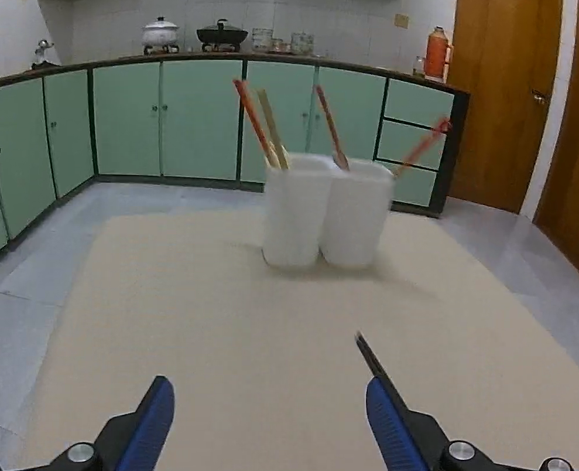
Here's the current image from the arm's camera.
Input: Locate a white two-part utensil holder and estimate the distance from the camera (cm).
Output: column 318, row 216, 40.0 centimetres
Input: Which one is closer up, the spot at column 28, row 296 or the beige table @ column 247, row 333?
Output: beige table @ column 247, row 333
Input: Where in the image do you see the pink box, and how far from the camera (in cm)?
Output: not in this picture
